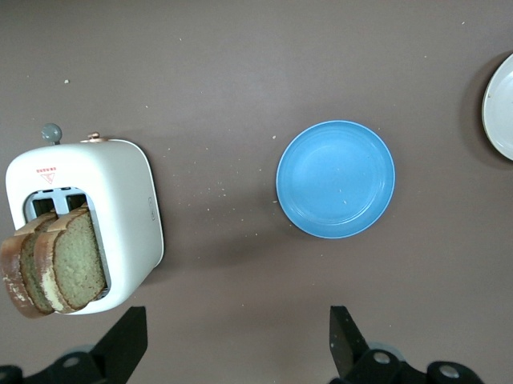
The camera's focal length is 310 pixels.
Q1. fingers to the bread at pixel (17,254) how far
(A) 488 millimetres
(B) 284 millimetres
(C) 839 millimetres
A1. B

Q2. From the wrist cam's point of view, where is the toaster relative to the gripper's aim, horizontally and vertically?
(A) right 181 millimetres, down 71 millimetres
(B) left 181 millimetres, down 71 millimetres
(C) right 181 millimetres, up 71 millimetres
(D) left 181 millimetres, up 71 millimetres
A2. D

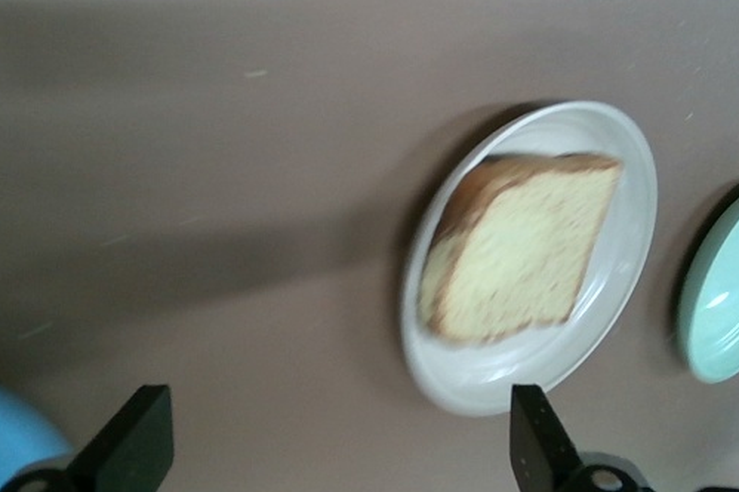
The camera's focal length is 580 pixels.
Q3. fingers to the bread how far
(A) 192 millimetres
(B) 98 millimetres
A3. A

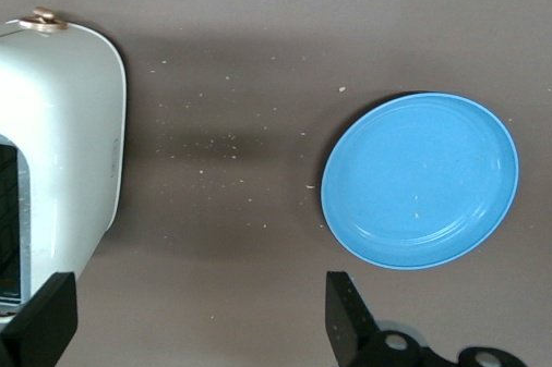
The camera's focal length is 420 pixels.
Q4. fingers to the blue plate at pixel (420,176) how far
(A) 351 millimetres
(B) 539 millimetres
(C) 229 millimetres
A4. A

